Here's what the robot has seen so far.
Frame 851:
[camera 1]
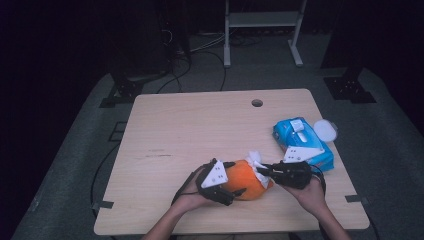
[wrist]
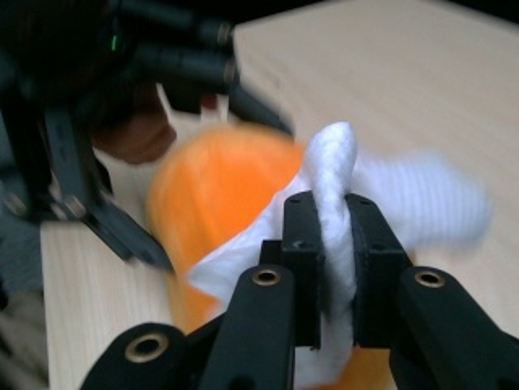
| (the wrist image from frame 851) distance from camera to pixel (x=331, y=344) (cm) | 8.4 |
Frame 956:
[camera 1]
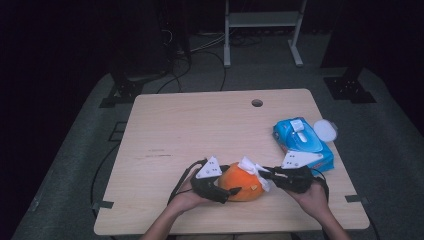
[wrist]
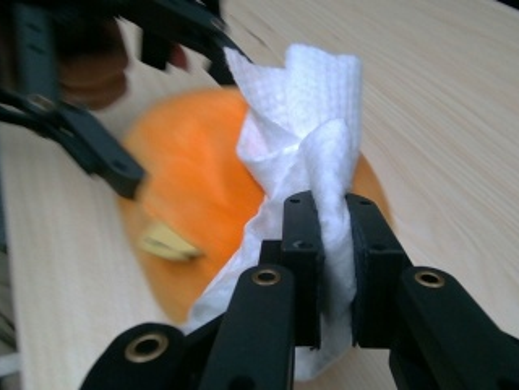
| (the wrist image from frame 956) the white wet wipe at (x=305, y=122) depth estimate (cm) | 13.7 |
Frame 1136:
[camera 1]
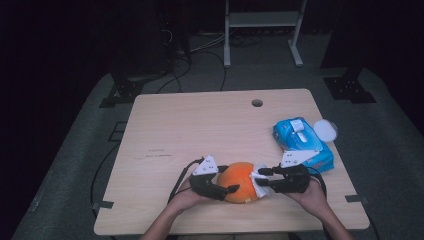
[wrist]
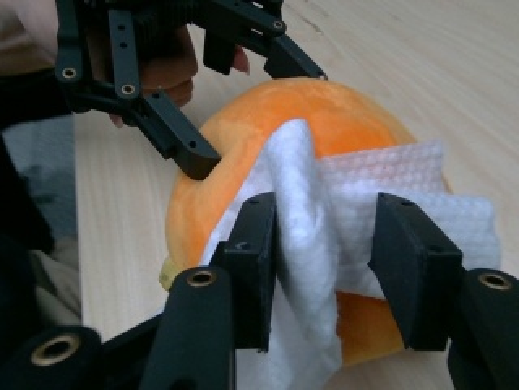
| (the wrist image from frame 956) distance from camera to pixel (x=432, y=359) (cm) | 5.0 |
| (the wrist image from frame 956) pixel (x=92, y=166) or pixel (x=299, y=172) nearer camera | pixel (x=299, y=172) |
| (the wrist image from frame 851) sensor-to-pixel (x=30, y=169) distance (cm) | 15.2 |
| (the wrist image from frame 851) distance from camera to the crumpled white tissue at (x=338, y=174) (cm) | 9.7 |
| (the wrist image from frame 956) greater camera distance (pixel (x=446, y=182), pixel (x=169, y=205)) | pixel (x=446, y=182) |
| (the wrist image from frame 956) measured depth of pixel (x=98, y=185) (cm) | 26.6 |
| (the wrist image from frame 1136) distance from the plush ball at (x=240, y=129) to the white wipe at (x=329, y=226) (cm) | 6.6 |
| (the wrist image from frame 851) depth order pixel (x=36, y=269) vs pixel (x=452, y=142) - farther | pixel (x=36, y=269) |
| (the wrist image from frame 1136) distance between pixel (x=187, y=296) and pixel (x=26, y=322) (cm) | 28.0 |
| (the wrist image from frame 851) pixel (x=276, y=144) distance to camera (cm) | 13.3 |
